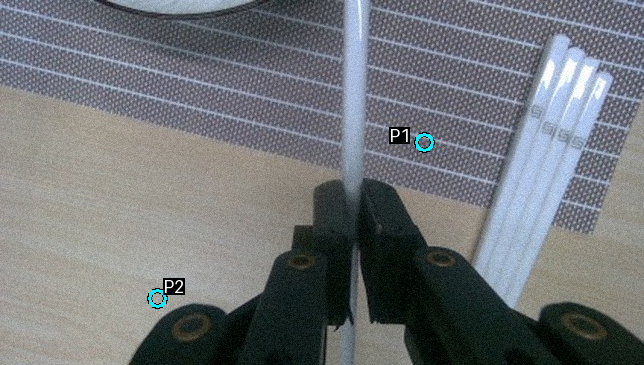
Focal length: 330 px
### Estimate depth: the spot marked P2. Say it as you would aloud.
one hundred seventy-eight millimetres

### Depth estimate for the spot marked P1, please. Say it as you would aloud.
one hundred fifty-eight millimetres

